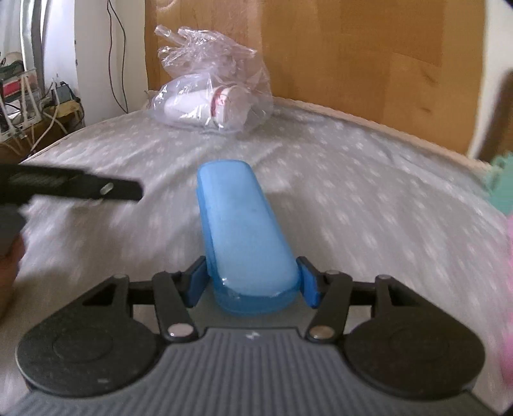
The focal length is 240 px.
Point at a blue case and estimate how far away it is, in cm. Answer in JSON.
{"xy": [252, 266], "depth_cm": 11.5}
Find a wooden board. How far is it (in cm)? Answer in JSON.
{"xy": [398, 64], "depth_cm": 27.5}
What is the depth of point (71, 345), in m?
0.04
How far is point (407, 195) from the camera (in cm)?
25.7
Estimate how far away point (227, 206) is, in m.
0.15
